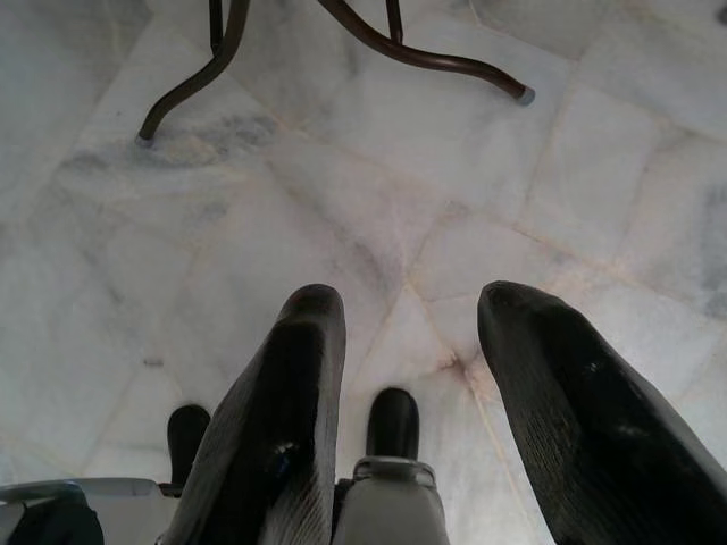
Weighing pixel (339, 303) against pixel (169, 390) for camera distance, the nearer is pixel (339, 303).
Of pixel (366, 151) and pixel (133, 25), the camera is farther from pixel (133, 25).
The actual distance between pixel (471, 175) and pixel (169, 390) is close to 22.2 inches.
